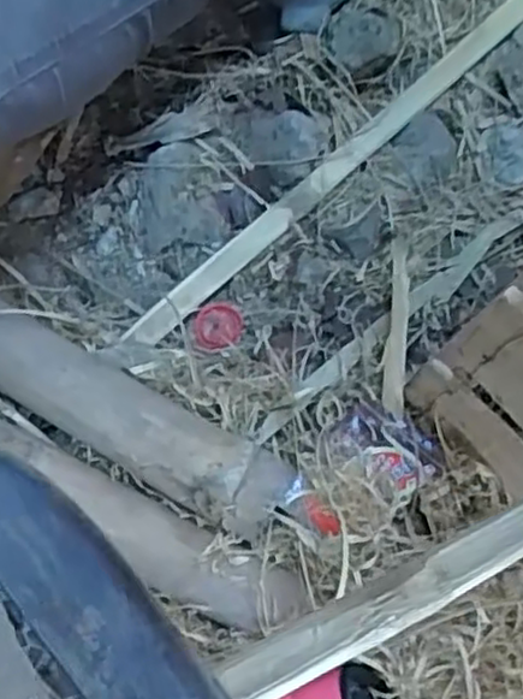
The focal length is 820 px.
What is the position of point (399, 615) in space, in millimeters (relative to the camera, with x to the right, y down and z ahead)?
(47, 91, 282)

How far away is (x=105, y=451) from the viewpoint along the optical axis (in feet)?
1.621

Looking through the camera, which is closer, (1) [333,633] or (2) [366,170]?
(1) [333,633]

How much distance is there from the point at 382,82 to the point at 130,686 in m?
0.508

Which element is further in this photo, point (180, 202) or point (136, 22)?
point (180, 202)

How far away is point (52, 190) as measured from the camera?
0.621 meters

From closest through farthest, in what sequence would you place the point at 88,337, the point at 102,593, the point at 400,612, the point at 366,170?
the point at 102,593 < the point at 400,612 < the point at 88,337 < the point at 366,170

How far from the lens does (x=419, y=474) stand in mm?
506

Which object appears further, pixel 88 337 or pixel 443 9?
pixel 443 9

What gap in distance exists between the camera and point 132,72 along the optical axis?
63.6 cm

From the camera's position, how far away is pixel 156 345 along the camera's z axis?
575mm

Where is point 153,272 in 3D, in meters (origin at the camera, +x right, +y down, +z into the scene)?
(-0.081, -0.057, 0.608)

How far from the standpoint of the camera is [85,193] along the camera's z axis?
24.40 inches

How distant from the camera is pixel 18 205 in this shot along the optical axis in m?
0.611

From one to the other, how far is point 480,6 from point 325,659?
0.555 meters

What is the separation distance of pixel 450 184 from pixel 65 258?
0.292 meters

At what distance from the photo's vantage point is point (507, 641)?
0.484m

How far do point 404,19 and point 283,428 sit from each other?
1.088 ft

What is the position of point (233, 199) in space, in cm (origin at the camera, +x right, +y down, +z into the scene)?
(-2.1, -11.3, 61.4)

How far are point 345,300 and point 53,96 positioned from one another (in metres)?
0.248

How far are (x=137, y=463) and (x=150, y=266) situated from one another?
0.174 meters

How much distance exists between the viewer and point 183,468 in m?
0.489

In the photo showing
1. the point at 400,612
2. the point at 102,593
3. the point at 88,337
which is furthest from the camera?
the point at 88,337
